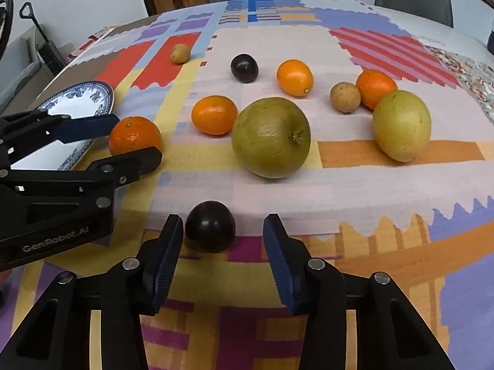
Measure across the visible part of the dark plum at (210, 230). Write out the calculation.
Actual size ≈ 2.7 cm
Endpoints: (210, 200), (210, 253)
Size in pixels = 253 - 200 = 53 px
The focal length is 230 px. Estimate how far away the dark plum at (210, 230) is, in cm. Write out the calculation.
Distance from the camera = focal length × actual size / size in pixels = 230 × 2.7 / 53 = 11.7 cm
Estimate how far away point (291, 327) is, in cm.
8.8
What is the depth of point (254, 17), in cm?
38.3
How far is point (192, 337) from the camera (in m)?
0.091
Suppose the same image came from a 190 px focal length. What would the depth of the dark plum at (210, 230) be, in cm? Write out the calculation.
Distance from the camera = focal length × actual size / size in pixels = 190 × 2.7 / 53 = 9.7 cm
